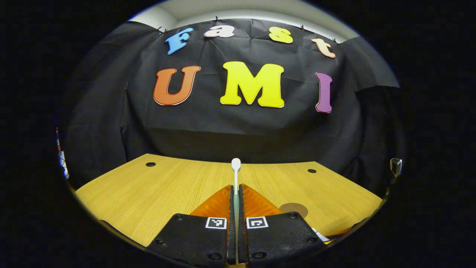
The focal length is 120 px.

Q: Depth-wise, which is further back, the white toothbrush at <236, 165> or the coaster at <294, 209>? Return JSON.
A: {"estimate": "coaster"}
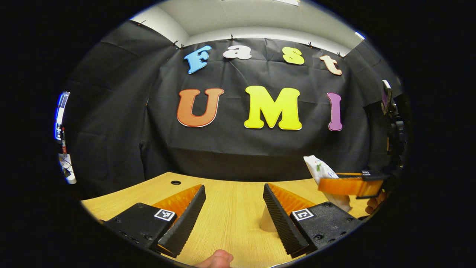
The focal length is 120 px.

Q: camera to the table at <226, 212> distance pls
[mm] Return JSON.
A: {"estimate_mm": 291}
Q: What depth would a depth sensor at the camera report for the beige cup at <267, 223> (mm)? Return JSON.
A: {"estimate_mm": 199}
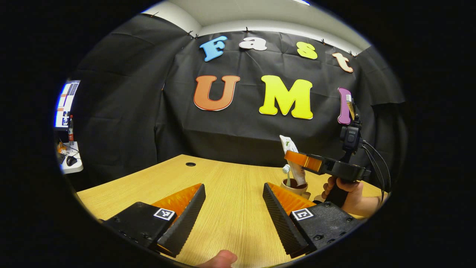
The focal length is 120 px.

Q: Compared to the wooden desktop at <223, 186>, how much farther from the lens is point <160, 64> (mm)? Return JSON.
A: {"estimate_mm": 157}
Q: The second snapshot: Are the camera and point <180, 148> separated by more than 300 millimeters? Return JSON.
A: {"estimate": true}
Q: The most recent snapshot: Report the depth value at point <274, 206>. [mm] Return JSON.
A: {"estimate_mm": 93}
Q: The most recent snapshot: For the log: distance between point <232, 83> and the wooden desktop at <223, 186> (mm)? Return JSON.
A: {"estimate_mm": 650}
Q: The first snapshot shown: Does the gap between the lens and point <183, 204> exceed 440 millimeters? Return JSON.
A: {"estimate": false}
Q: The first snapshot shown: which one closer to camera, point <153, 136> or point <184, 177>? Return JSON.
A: {"estimate": "point <184, 177>"}
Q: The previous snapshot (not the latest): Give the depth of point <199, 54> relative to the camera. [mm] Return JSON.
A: {"estimate_mm": 726}
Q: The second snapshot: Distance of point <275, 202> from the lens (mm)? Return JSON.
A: {"estimate_mm": 94}
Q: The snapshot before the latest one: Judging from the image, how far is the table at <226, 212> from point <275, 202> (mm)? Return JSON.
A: {"estimate_mm": 278}
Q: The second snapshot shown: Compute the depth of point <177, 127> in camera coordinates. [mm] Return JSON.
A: {"estimate_mm": 648}
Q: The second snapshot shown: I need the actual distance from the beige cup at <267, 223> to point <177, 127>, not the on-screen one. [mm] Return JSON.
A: {"estimate_mm": 682}
